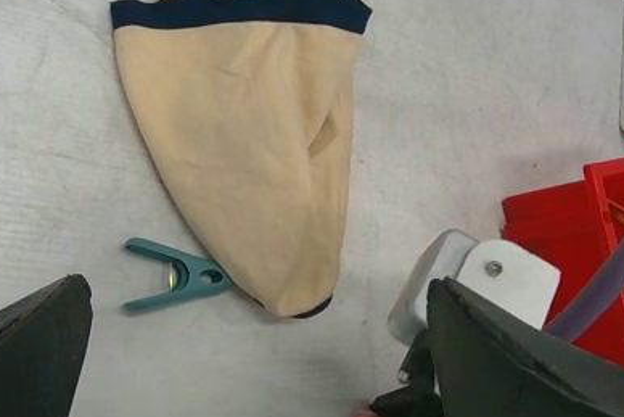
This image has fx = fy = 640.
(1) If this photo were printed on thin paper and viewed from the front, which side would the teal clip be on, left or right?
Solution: left
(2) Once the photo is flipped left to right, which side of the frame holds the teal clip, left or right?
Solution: right
